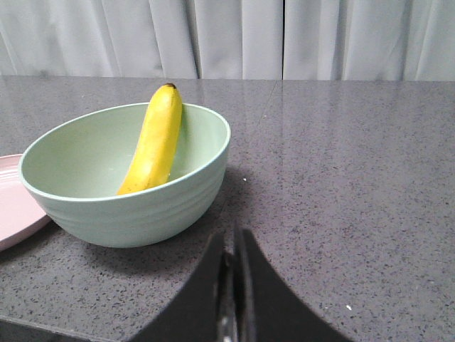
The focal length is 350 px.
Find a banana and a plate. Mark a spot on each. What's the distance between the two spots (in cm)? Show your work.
Banana: at (151, 165), depth: about 37.2 cm
Plate: at (23, 217), depth: about 40.3 cm
Gap in the image plane: about 16.3 cm
Depth gap = 40.3 - 37.2 = 3.1 cm
Distance = sqrt(gap in the image plane^2 + depth gap^2) = sqrt(16.3^2 + 3.1^2) = 16.6 cm
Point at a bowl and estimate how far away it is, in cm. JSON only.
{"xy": [73, 170], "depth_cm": 38.8}
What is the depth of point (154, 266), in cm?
32.8
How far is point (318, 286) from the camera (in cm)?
29.5
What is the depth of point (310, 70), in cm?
74.8
